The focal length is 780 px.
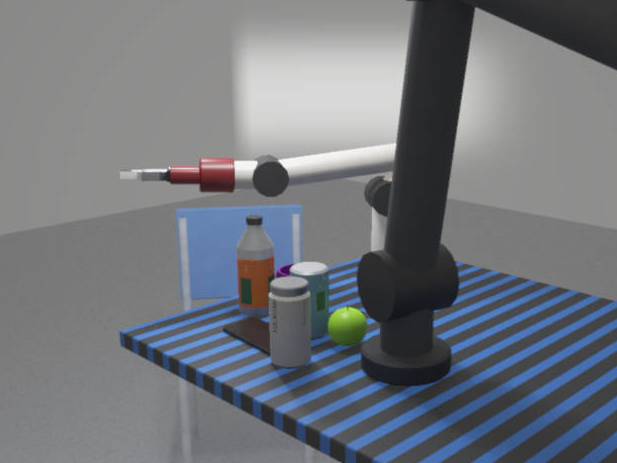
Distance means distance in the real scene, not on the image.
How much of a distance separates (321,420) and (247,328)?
13.54 inches

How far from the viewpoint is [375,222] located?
1637 mm

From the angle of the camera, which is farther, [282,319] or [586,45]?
[282,319]

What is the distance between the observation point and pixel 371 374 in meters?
1.186

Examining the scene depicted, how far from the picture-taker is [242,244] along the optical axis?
56.66 inches

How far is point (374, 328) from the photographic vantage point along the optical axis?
1388mm

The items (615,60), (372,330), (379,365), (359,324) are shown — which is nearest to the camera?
(615,60)

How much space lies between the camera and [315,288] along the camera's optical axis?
4.322 feet

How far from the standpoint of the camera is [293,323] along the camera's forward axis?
3.962ft

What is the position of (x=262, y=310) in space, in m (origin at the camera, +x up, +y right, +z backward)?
(-0.147, -0.085, -1.459)

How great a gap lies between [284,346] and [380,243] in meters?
0.488

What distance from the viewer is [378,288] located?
1157 mm

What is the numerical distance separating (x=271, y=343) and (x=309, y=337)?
0.060 metres

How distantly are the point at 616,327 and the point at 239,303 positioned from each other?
0.686 m

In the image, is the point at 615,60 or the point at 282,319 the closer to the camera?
the point at 615,60

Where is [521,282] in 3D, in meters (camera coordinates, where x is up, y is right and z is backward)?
(-0.107, 0.445, -1.617)

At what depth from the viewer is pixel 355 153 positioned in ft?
5.217
